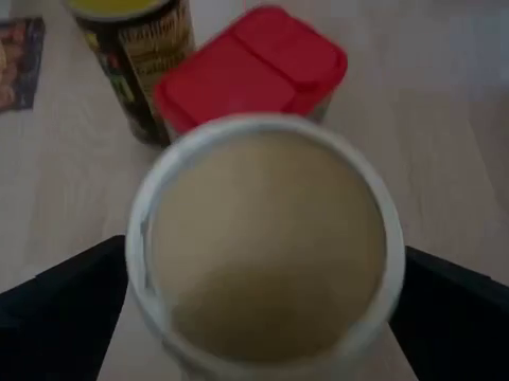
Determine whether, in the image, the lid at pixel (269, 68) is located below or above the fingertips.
Above.
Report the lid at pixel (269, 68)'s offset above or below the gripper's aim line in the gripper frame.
54 mm up.
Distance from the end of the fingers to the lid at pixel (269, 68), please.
Approximately 66 mm.
